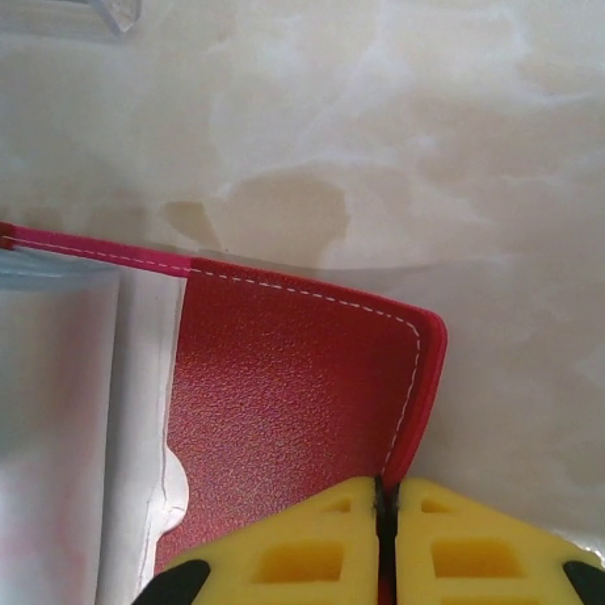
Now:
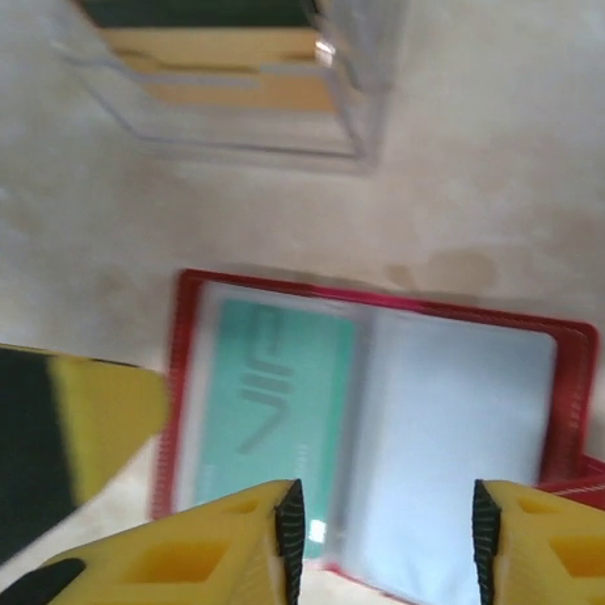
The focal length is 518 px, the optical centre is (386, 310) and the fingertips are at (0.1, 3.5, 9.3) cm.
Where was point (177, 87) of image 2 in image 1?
out of view
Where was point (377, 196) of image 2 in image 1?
[143, 73]
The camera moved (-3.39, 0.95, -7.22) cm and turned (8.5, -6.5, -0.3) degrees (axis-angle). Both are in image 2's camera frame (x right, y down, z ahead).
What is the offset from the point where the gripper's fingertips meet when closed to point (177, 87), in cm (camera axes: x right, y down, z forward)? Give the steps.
In image 1: out of view, so can't triangulate
Estimated depth ≈ 19.3 cm
Right of the camera = (x − centre x) × depth / focal length = (177 − 386) × 19.3 / 518 = -7.8 cm
Down from the camera = (y − centre y) × depth / focal length = (87 − 310) × 19.3 / 518 = -8.3 cm
Offset = (right, down, depth) − fingertips = (-7.8, -8.3, 19.3) − (0.1, 3.5, 9.3) = (-7.9, -11.8, 10.0) cm
Is that point where the fingertips would close? no
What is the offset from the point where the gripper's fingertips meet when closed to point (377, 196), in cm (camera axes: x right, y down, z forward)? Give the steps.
In image 1: (143, 73)
Lens distortion: small
Corrected for the turn = (143, 73) rotated by (-8.5, 6.5, 0.3) degrees = (223, 168)
Parallax in x = 223 − 377 = -154 px
Pixels from centre = 223 − 386 = -163 px
Depth = (focal length × move right − pixels from centre × move ahead) / parallax = (518 × (-3.39) − (-163) × (-7.22)) / (-154) = (-1756.02 − 1176.86) / (-154) = -2932.88 / (-154) = 19.0 cm
Right of the camera = (x − centre x) × depth / focal length = (377 − 386) × 19.0 / 518 = -0.3 cm
Down from the camera = (y − centre y) × depth / focal length = (196 − 310) × 19.0 / 518 = -4.2 cm
Offset = (right, down, depth) − fingertips = (-0.3, -4.2, 19.0) − (0.1, 3.5, 9.3) = (-0.4, -7.7, 9.7) cm
Is that point where the fingertips would close? no
